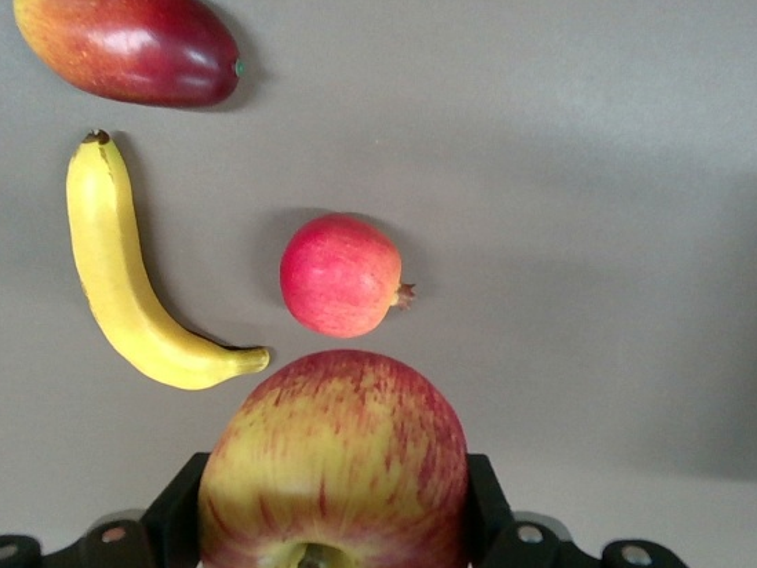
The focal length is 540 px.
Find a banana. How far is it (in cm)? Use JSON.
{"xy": [134, 286], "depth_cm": 35.2}
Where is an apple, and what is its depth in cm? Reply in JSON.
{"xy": [334, 483], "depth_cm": 11.6}
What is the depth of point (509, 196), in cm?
37.6
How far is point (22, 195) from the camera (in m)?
0.36
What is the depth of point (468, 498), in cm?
13.2
